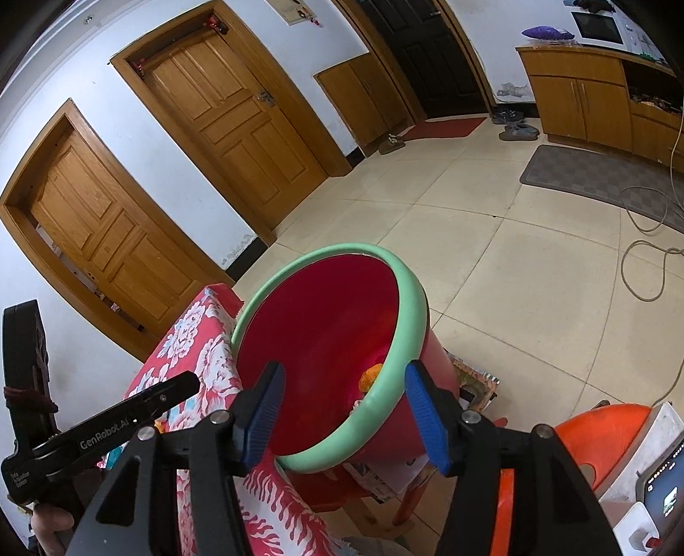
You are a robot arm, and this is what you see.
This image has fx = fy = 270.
In terms of distance to the camera, between the spot at pixel [348, 206] and the spot at pixel [474, 239] the larger belongs to the spot at pixel [348, 206].
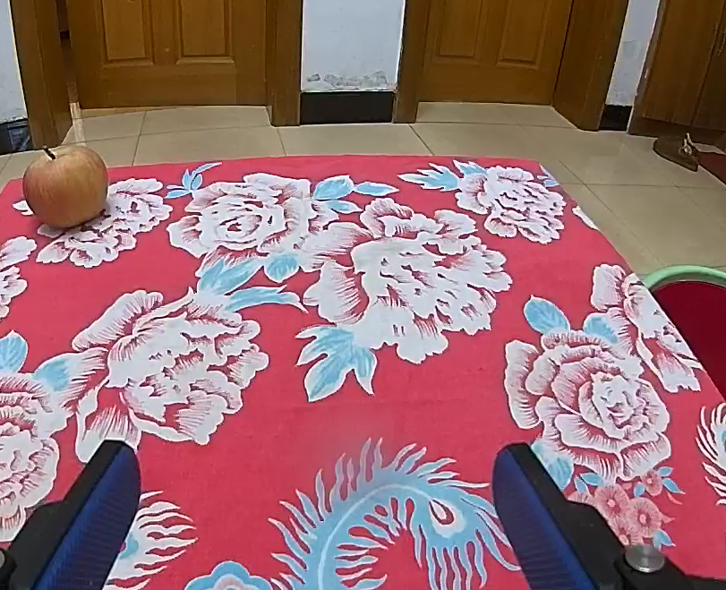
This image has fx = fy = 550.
In terms of distance to the camera, between the apple at [64, 190] and the red floral cloth at [293, 355] the larger belongs to the apple.
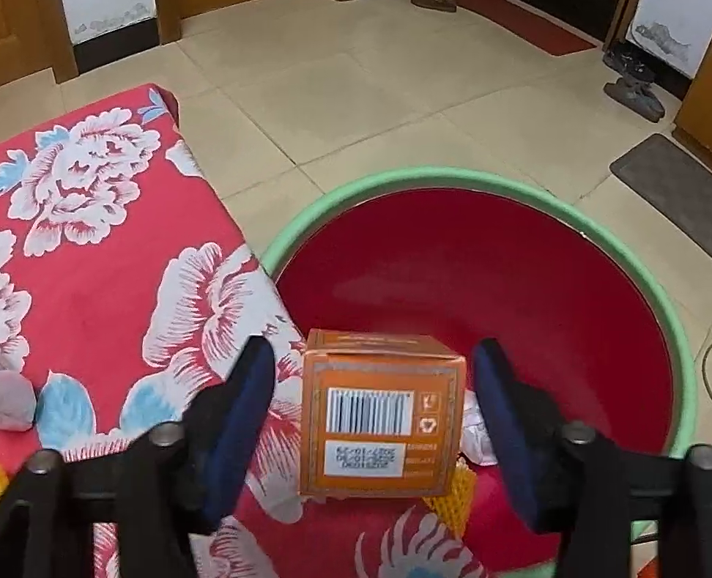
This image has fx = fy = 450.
In terms of distance to the camera, between the red floral cloth at [106, 251] and the orange box at [382, 412] the larger belongs to the red floral cloth.
